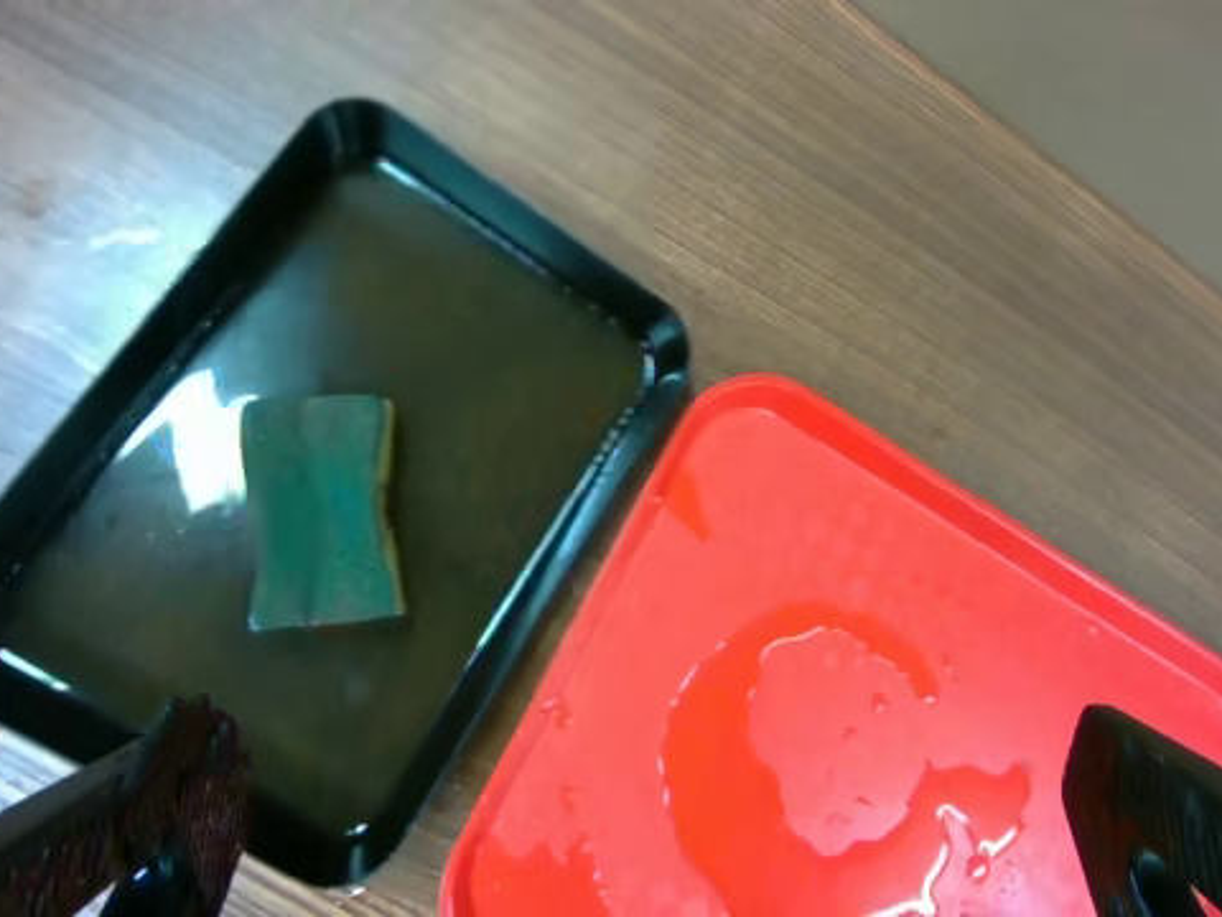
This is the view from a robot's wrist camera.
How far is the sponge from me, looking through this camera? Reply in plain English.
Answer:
The distance between the lens and the sponge is 32.8 centimeters.
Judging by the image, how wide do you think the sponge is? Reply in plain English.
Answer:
A grasp on the sponge requires a jaw opening of about 5.0 centimeters.
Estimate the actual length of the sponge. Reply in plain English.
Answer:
Judging from the image, the sponge is about 9.0 centimeters long.
